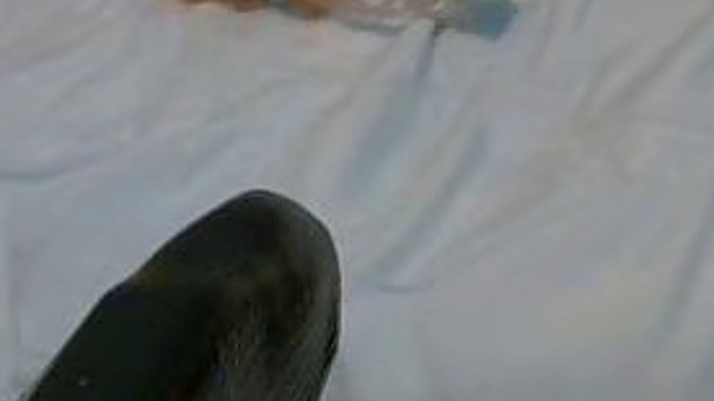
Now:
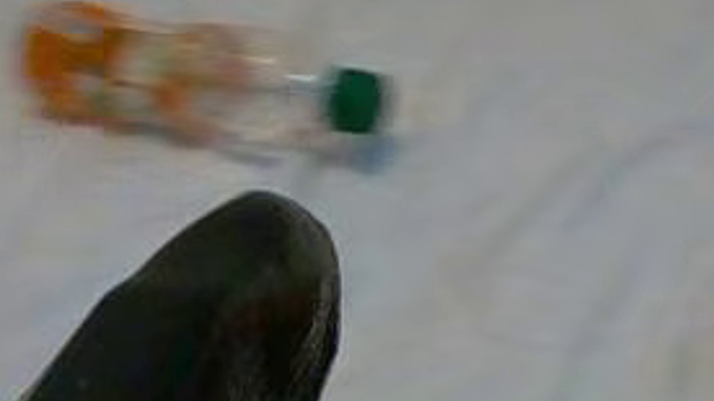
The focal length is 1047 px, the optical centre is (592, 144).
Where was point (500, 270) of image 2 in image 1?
[631, 122]
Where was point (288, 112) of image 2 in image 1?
out of view
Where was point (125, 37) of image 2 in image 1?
out of view
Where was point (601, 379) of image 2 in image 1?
out of view
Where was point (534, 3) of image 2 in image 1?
out of view
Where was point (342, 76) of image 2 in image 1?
out of view
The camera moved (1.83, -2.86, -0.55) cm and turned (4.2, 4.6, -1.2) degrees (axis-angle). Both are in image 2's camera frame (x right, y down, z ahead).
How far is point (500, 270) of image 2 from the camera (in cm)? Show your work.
In image 1: (631, 122)
Lens distortion: small
Without the rotation = (631, 122) rotated by (-4.2, -4.6, 1.2) degrees = (547, 199)
Parallax in y = 199 − 270 = -71 px
Pixels from centre = 199 − 144 = 55 px
Depth = (focal length × move down − pixels from centre × move ahead) / parallax = (1047 × (-2.86) − 55 × (-0.55)) / (-71) = (-2994.42 − (-30.25)) / (-71) = -2964.17 / (-71) = 41.7 cm
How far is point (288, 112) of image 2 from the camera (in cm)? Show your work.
In image 1: out of view, so can't triangulate
Depth by eye ≈ 51.5 cm
